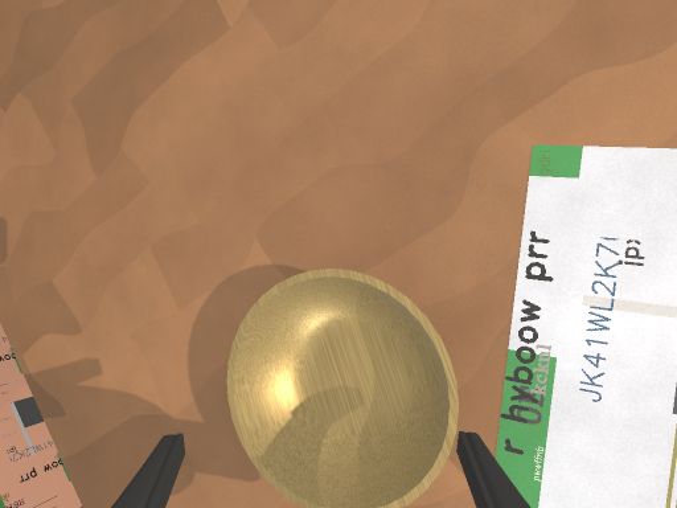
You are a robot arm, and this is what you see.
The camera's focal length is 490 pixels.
How far is the bowl at (343, 392) from me, looking through this camera?
Approx. 20.3 cm.

From the camera's viewpoint, is the spot at (25, 98) closer in than the spot at (358, 87)?
No.

I'd like the distance from the camera to the spot at (139, 380).
Approx. 24.8 cm.

What's farther from the viewpoint: the spot at (488, 376) or the spot at (307, 207)?
The spot at (307, 207).

is the spot at (562, 441) more distant from the lens than the spot at (290, 113)
No.

